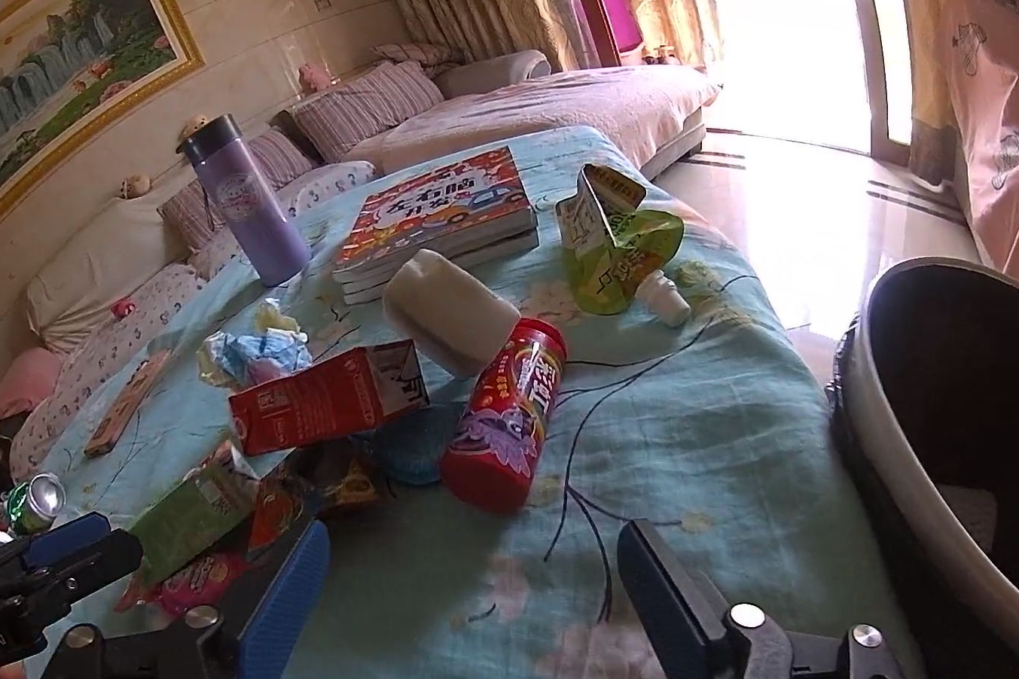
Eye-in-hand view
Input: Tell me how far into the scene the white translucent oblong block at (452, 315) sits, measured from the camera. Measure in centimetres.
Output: 16.9 cm
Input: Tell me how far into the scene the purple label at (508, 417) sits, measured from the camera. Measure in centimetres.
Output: 17.3 cm
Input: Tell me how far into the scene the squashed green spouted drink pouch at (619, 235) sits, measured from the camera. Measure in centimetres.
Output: 24.0 cm
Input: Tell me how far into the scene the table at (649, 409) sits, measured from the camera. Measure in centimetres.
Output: 17.9 cm
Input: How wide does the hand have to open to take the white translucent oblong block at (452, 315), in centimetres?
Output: 4.8 cm
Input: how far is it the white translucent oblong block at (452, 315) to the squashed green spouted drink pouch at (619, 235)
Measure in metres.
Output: 0.131 m
